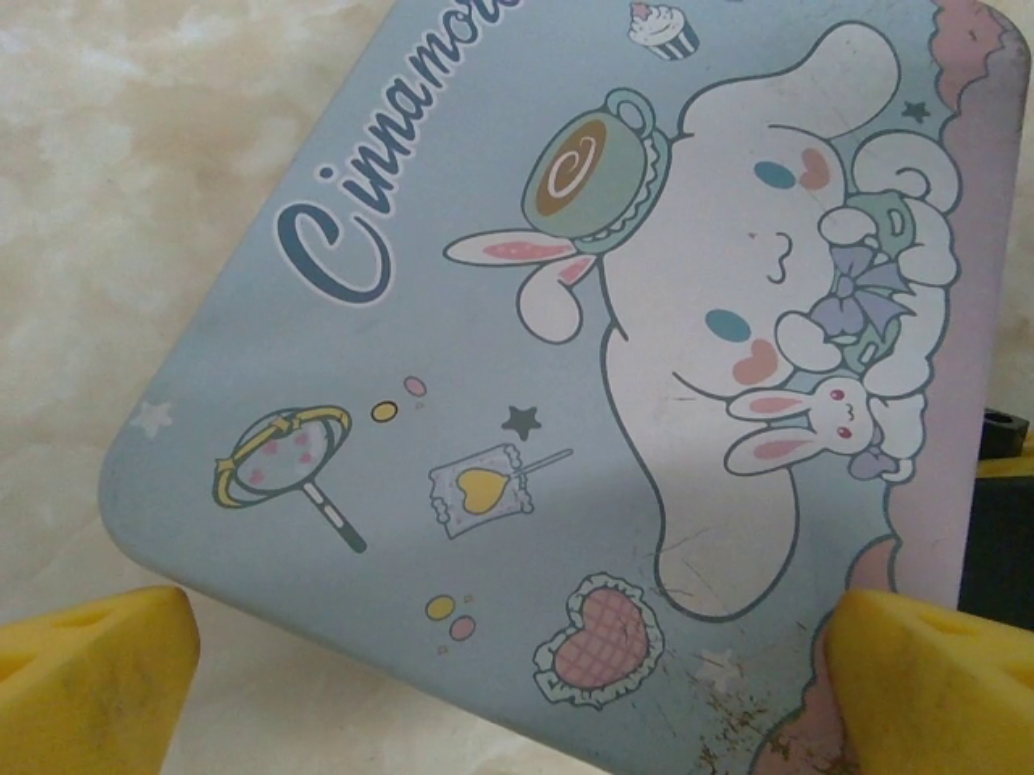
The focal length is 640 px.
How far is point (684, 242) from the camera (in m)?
0.114
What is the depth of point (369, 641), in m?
0.093
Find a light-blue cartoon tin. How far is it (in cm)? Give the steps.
Location: (406, 420)
Opposite edges: (149, 387), (984, 387)
Apparent size = 984 - 149 = 835 px
Actual size ≈ 14.1 cm
Distance from the camera = focal length × actual size / apparent size = 640 × 14.1 / 835 = 10.8 cm
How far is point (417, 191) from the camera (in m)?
0.115
